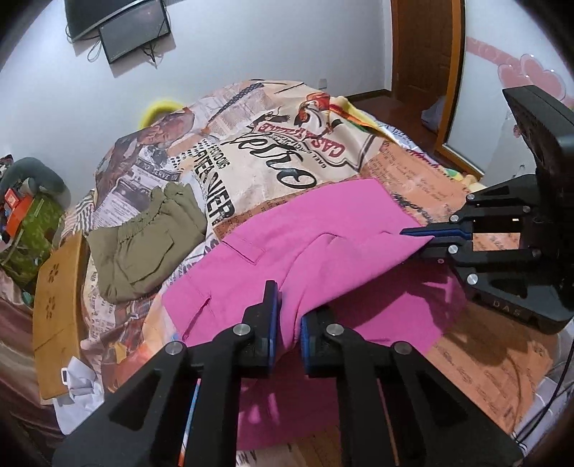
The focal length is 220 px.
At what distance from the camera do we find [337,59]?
1.42 metres

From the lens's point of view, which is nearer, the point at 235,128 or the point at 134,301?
the point at 134,301

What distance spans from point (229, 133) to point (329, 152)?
0.971 ft

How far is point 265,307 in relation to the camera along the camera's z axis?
98 mm

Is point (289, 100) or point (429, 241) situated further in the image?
point (289, 100)

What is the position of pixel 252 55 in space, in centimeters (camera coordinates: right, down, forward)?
(-23.7, -119.3, 112.6)

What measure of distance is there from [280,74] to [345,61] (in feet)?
2.21

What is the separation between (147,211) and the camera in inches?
16.11

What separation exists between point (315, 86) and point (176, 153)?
1.51m

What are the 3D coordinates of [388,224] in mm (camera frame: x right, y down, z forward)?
(113, -9, 229)

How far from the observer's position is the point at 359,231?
0.707 feet

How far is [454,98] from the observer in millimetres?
831

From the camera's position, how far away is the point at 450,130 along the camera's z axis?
101.4cm

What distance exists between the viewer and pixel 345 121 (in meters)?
0.40

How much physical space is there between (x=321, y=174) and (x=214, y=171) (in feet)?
0.64

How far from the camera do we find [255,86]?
565 mm

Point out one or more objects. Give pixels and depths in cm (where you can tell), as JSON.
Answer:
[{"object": "lifted pink pants", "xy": [323, 244], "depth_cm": 14.0}, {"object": "bed", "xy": [494, 359]}]

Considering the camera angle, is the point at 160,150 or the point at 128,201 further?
the point at 160,150
